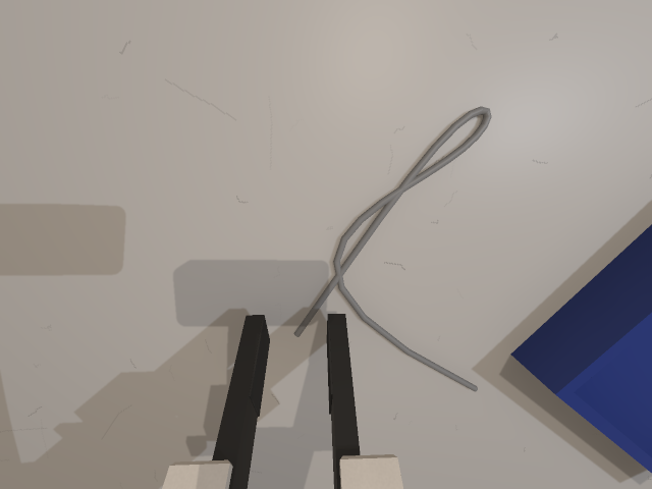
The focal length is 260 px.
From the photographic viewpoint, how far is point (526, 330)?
0.151m

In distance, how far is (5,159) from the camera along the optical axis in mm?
115

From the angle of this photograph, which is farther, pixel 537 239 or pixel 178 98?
pixel 537 239

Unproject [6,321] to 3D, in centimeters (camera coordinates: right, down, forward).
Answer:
(-16.2, 3.9, 13.4)

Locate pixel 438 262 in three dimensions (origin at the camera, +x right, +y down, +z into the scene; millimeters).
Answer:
(59, 9, 138)

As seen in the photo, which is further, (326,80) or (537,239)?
(537,239)

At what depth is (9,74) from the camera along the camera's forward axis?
108mm

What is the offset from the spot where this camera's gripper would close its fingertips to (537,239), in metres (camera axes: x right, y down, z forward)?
(0.124, -0.044, 0.005)

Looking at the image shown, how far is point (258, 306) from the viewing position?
13.9 cm

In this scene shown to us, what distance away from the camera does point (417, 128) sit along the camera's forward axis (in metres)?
0.121

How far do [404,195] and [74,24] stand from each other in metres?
0.153

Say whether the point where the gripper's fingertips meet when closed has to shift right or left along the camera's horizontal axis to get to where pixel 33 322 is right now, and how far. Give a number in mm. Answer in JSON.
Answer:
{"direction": "left", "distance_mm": 135}

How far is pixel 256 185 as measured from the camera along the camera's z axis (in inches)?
4.86

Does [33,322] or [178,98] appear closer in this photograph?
[178,98]

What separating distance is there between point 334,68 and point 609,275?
174mm

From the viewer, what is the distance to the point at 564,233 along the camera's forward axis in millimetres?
137

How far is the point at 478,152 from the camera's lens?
0.125 metres

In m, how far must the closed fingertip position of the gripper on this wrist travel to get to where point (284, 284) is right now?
0.022

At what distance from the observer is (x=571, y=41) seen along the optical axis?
11.5 cm

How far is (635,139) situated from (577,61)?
4.9 centimetres

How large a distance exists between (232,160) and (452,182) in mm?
104

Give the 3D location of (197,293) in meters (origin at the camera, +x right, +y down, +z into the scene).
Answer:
(-0.066, 0.025, 0.136)

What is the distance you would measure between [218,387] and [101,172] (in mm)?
125

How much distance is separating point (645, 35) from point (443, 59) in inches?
3.54
